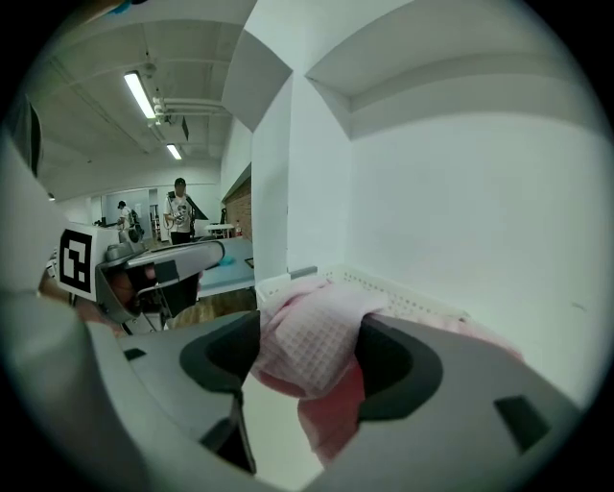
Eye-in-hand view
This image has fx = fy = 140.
What's the distance from my viewpoint to pixel [410, 205]?
A) 0.265 m
B) 0.133 m
A
Ranking pixel [188, 182] and pixel [321, 123] by distance from the camera, which comes out farther?
A) pixel [321, 123]
B) pixel [188, 182]
B
depth of pixel [203, 137]
A) 1.304 m
B) 0.602 m
C) 2.824 m
D) 0.278 m
C
